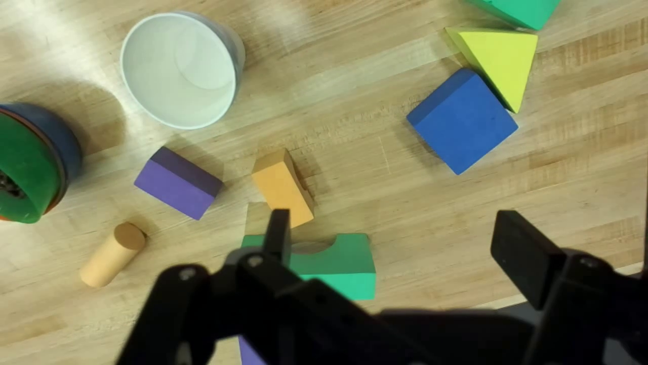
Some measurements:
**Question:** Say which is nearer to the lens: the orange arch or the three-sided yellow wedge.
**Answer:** three-sided yellow wedge

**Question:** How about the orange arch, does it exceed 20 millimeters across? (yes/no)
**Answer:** Yes

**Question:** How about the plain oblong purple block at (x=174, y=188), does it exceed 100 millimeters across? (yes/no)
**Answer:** No

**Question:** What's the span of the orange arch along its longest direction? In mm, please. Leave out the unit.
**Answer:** 83

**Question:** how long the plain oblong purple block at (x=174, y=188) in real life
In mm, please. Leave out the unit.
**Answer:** 74

